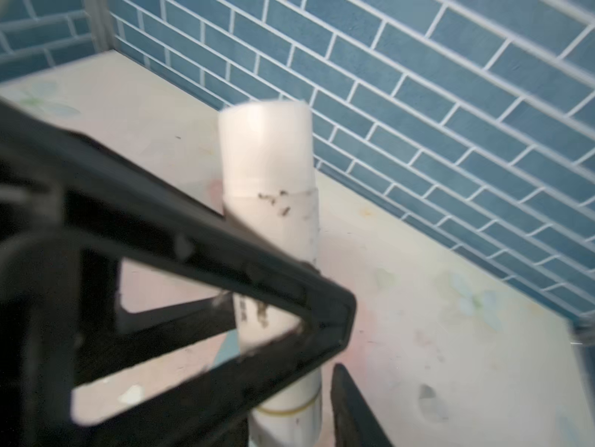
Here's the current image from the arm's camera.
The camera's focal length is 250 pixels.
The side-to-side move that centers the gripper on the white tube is 0.003 metres left.
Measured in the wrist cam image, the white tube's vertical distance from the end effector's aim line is 0.069 metres up.
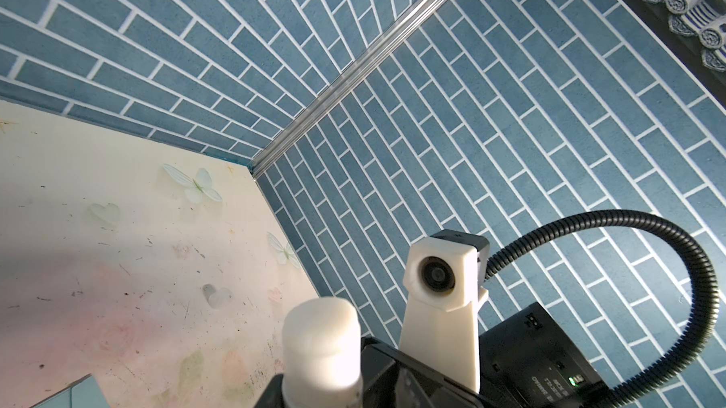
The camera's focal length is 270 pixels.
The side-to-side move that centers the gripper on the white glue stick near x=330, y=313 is 0.002 metres left.
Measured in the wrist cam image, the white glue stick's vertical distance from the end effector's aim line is 0.034 metres up.
